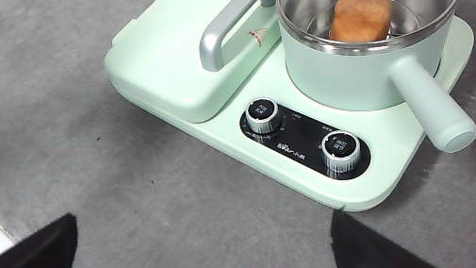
### Please estimate the fingertips' distance from the orange-brown potato at 362,9. (in cm) A rough figure will do.
32

### How far must I push the gripper forward so the fingertips line up with the mint green griddle at 155,69 (cm)? A rough figure will do.
36

### gripper to the mint green griddle at 155,69: go left or go right?
left

